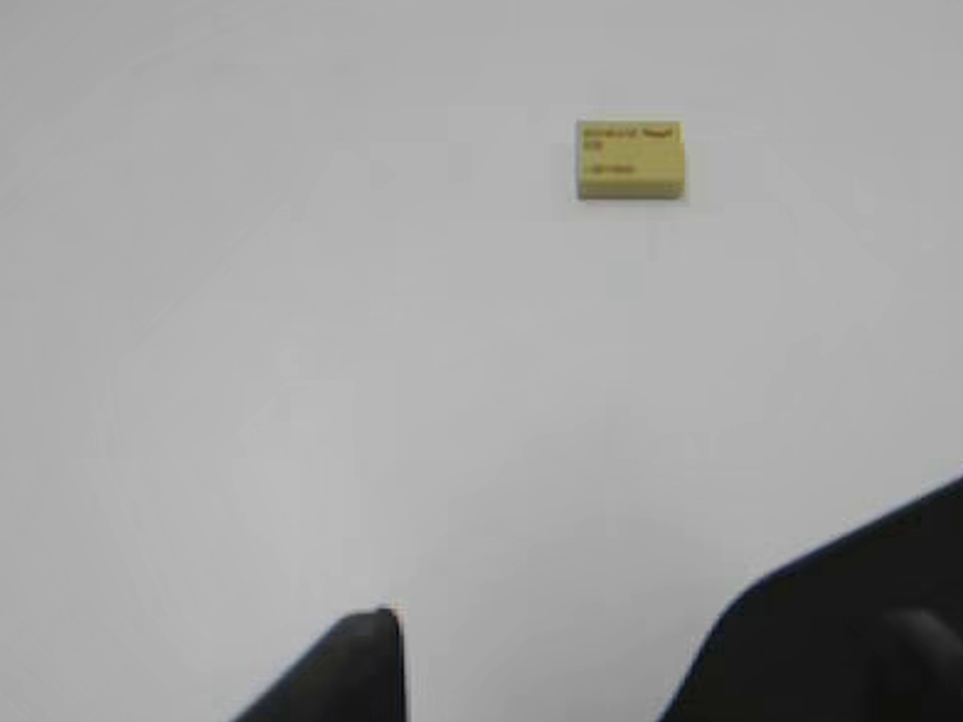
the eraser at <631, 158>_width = 1.3 inches
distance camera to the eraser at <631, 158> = 14.0 inches
